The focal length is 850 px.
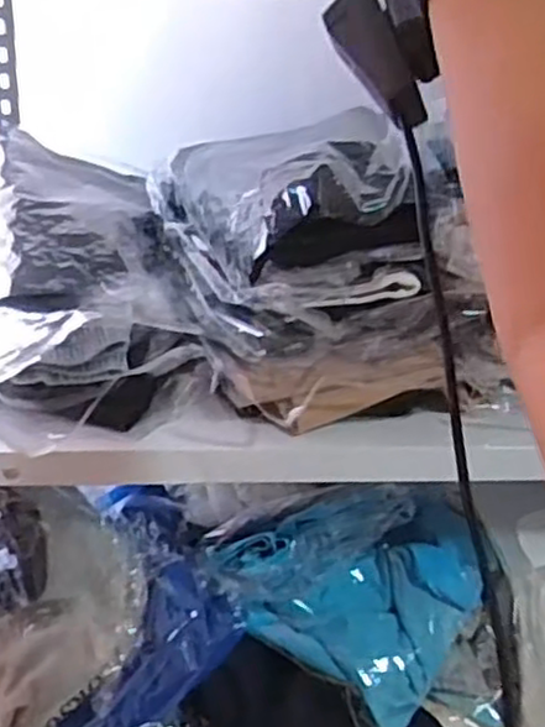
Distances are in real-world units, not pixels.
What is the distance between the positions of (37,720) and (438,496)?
0.463 meters

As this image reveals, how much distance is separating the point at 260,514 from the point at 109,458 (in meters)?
0.223

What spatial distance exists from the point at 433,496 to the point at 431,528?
0.035 m

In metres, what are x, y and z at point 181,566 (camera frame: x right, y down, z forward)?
(-0.088, 0.195, 0.808)

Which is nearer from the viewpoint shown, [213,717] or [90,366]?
[90,366]

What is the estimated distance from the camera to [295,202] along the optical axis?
69.5cm

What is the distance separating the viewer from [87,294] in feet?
2.338

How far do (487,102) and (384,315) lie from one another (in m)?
0.382

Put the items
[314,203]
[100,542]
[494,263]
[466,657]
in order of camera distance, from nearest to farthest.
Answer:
[494,263]
[314,203]
[100,542]
[466,657]

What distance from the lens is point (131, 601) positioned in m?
0.757

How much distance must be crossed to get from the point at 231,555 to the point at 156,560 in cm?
7.6

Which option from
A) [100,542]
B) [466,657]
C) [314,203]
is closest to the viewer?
[314,203]

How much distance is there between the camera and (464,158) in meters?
0.367

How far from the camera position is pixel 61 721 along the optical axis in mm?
724

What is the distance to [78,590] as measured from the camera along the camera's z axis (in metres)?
0.758

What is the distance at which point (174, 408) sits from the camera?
2.359 feet

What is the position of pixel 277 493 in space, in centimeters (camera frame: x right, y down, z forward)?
(0.5, 13.6, 88.2)

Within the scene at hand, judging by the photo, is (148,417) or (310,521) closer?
(148,417)

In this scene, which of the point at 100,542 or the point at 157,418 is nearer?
the point at 157,418

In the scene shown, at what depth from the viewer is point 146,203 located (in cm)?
88.2

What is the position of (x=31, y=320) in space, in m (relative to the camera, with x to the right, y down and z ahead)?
(-0.196, -0.034, 0.709)

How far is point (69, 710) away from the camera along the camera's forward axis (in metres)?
0.717

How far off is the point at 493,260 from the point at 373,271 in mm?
420
